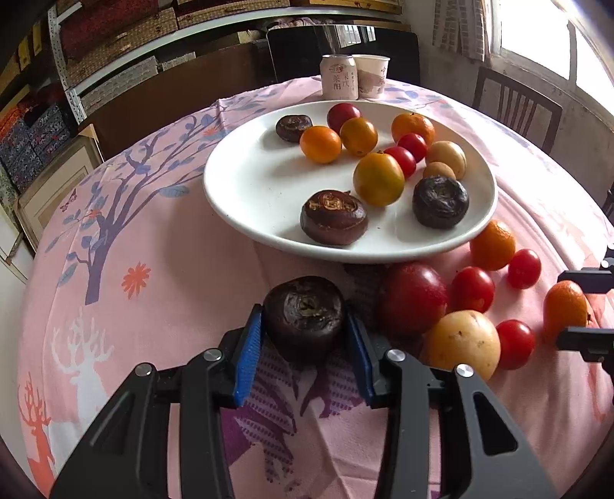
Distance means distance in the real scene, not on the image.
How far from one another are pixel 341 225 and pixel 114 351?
0.184 m

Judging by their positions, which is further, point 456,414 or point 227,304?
point 227,304

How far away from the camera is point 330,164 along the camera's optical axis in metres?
0.211

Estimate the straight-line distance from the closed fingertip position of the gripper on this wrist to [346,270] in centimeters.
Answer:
3.9

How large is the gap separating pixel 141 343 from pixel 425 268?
0.593 ft

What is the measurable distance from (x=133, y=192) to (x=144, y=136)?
2.795 feet

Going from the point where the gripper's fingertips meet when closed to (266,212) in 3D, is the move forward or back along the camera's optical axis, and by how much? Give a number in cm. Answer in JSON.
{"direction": "forward", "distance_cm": 4.1}

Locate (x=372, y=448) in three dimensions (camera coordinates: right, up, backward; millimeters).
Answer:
(34, -96, -82)

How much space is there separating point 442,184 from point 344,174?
0.289 ft

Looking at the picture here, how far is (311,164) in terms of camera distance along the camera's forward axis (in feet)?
0.704

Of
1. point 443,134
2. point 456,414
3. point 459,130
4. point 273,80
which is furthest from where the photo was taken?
point 273,80

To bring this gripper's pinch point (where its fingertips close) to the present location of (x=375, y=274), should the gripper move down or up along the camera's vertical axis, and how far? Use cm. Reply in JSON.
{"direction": "up", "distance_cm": 2.2}

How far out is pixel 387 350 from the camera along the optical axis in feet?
0.262

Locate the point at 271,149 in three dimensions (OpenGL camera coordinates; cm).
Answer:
(-3.5, 11.1, -23.5)

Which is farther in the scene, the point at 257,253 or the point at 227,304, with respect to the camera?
the point at 257,253

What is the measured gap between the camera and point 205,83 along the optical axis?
0.774 m

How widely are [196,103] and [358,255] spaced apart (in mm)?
1094

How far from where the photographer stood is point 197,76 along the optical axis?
0.734 metres

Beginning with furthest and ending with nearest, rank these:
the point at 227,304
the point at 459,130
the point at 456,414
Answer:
the point at 459,130
the point at 227,304
the point at 456,414

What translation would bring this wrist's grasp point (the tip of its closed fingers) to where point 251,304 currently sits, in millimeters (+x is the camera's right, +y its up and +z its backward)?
(-31, 3, -9)

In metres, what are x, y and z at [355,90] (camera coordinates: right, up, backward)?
(0.091, 0.288, -0.338)

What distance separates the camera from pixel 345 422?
0.093m

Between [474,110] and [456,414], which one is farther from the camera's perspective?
[474,110]

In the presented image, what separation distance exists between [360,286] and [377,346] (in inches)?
2.16

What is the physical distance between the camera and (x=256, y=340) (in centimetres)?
9.9

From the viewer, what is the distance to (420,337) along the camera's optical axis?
11.4 cm

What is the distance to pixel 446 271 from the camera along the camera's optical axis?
135mm
